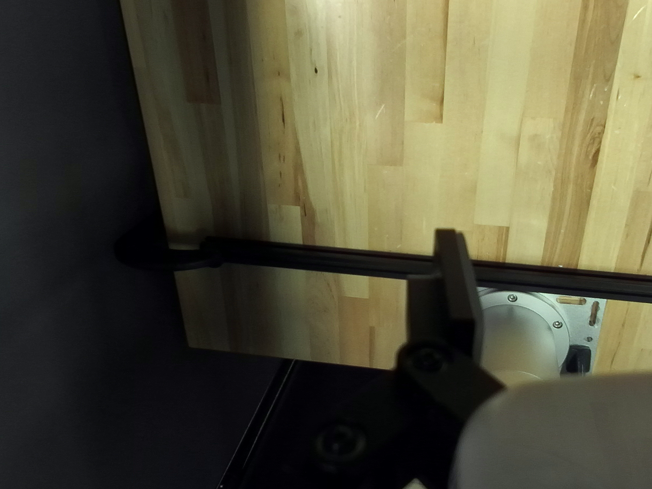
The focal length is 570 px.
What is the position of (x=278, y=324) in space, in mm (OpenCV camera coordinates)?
(-53, 93, 669)

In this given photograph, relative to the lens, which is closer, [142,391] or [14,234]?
[14,234]

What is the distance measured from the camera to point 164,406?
72.5 cm

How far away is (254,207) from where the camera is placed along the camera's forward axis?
23.82 inches

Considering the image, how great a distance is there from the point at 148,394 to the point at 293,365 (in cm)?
43.1

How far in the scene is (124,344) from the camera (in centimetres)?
64.3

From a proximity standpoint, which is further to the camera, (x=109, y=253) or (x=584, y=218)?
(x=109, y=253)

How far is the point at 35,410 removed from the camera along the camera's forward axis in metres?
0.53

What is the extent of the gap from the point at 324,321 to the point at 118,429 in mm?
248

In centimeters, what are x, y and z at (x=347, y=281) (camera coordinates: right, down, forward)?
(2.4, 4.0, 61.5)

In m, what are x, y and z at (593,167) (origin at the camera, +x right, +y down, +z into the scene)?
(0.241, -0.070, 0.490)

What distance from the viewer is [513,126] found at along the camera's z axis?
19.44 inches

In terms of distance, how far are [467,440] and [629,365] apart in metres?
0.59

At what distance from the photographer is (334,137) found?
0.55 m

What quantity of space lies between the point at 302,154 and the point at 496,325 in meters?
0.25

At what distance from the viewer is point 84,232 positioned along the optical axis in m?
0.57

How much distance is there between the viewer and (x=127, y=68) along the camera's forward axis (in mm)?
609

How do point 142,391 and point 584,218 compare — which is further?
point 142,391

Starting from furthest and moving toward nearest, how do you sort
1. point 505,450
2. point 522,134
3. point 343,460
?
point 522,134, point 343,460, point 505,450

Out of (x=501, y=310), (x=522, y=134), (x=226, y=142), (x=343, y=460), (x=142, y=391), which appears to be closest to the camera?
(x=343, y=460)

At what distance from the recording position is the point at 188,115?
1.889 ft

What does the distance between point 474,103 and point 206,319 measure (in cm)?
39.9

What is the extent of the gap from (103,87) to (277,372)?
637 mm
